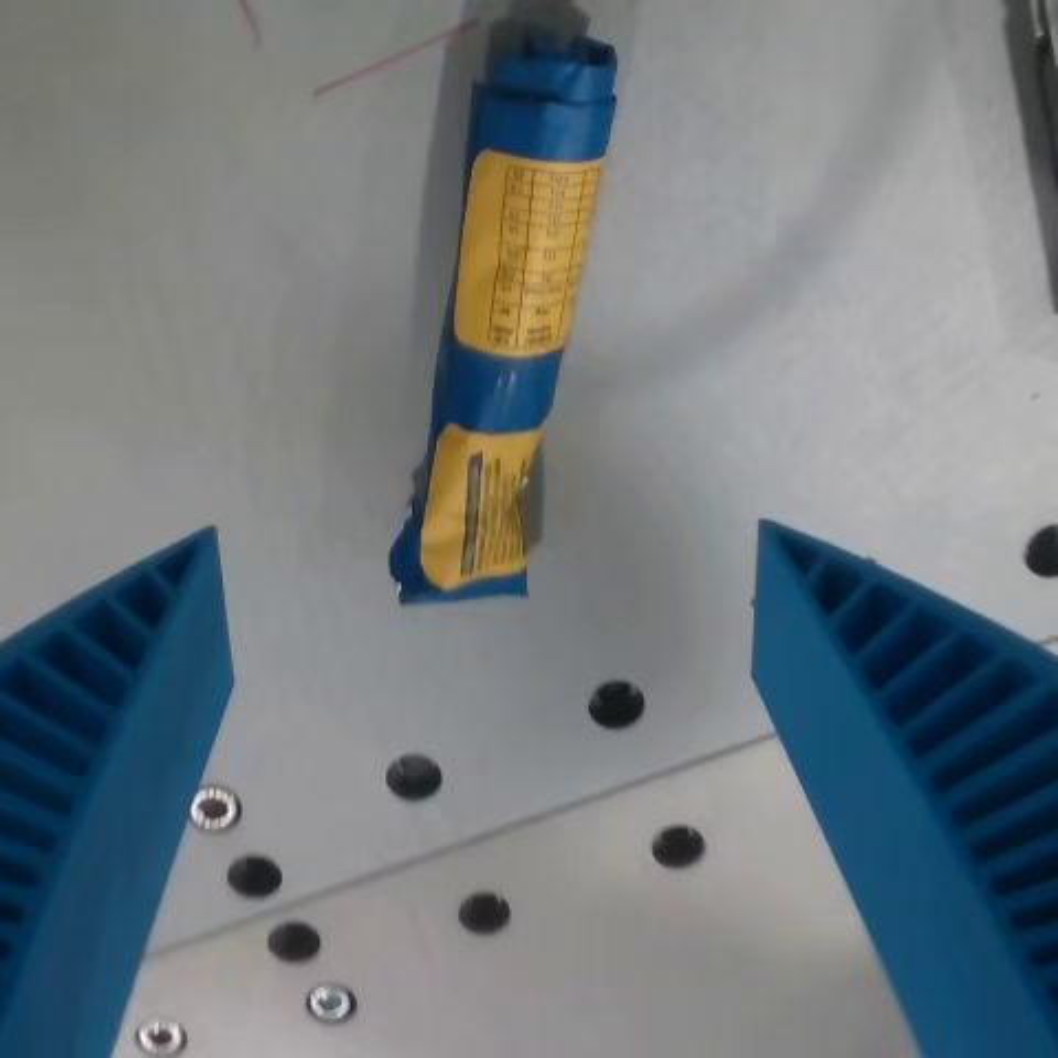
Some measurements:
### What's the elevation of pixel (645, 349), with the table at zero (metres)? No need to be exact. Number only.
0.00

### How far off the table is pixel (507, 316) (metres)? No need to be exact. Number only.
0.04

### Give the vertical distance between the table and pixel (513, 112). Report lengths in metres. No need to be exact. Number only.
0.03

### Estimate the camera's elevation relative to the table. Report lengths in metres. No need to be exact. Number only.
0.36

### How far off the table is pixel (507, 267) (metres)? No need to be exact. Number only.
0.03

